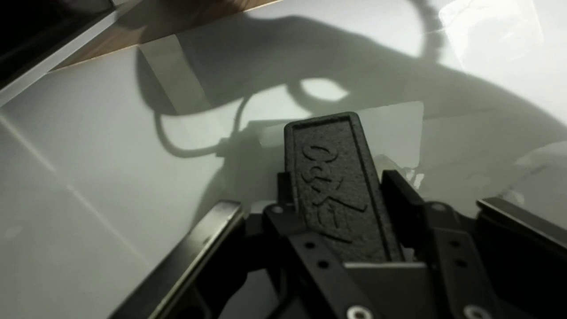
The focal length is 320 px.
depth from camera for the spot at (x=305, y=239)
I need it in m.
Approx. 0.10 m.
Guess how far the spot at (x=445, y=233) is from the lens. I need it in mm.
Approx. 103 mm.
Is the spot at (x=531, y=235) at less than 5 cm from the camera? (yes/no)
No.
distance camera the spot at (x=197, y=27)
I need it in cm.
Approx. 66 cm.
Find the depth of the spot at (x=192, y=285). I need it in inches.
Approx. 3 in.
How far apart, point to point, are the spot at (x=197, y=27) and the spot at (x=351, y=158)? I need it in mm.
Approx. 589 mm.
